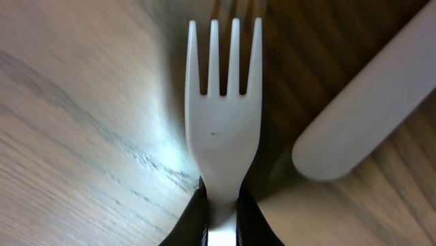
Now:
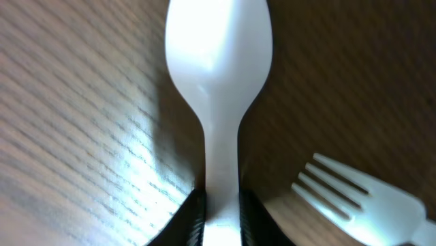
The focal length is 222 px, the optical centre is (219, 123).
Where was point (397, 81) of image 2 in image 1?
out of view
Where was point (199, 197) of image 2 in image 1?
on the gripper
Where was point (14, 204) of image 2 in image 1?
[143, 17]
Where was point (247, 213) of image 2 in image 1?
on the gripper
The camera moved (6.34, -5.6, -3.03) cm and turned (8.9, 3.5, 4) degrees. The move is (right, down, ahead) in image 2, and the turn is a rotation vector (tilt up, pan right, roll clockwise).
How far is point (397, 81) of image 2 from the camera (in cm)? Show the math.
Same point in image 1: out of view, so can't triangulate
Estimated depth ≈ 8.0 cm
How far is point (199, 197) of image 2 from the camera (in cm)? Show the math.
Same point in image 1: it moves with the camera, so can't triangulate
Estimated depth ≈ 8.4 cm
